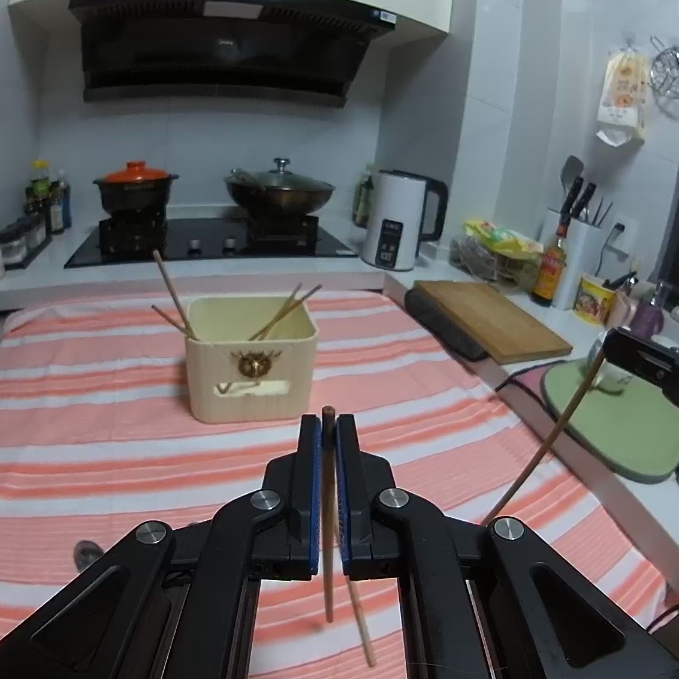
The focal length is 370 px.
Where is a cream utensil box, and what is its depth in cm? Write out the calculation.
Position in the image: (268, 374)
Edges: (186, 359), (314, 359)
Apparent size = 314 - 186 = 128 px
Real size ≈ 15.5 cm
Depth = focal length * real size / apparent size = 370 * 15.5 / 128 = 44.8 cm
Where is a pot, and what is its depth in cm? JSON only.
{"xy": [275, 193], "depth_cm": 89.5}
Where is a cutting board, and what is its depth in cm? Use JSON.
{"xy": [508, 333], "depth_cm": 63.0}
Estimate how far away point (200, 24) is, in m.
0.74
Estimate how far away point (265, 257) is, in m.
0.89
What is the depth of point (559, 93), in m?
0.72
